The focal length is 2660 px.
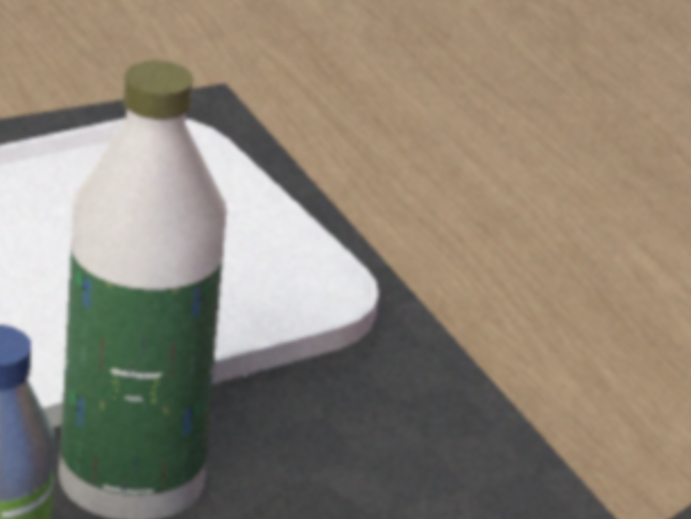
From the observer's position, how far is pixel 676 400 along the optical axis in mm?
2569

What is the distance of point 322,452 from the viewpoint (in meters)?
1.300

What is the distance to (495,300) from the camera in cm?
268.7

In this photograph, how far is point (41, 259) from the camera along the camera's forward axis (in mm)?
1416

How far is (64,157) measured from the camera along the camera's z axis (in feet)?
4.947

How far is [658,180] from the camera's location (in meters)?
2.923

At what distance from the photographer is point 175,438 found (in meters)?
1.222

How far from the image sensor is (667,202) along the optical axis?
288.4 centimetres
